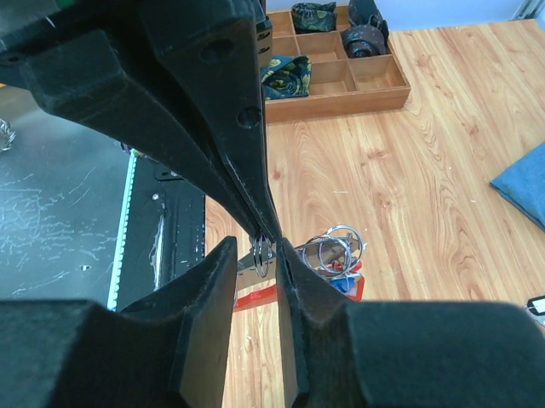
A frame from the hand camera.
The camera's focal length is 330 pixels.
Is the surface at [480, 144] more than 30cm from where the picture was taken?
Yes
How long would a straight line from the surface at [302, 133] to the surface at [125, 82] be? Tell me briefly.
My estimate is 52cm.
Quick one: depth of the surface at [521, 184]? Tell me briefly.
Close to 49cm.
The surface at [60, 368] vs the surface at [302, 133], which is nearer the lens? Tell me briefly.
The surface at [60, 368], I think.
